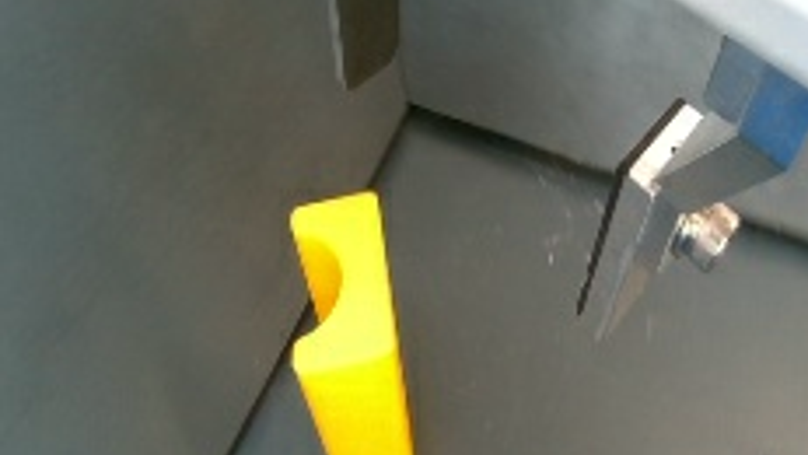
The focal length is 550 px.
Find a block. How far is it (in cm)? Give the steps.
Pixel: (351, 372)
Edge pixels: (294, 368), (395, 353)
Apparent size = √((395 - 294)² + (368 - 353)²) = 102 px
Actual size ≈ 2.8 cm
Distance from the camera = focal length · actual size / apparent size = 550 · 2.8 / 102 = 15.1 cm
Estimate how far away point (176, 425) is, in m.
0.229
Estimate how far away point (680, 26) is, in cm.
29.0
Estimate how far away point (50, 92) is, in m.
0.212
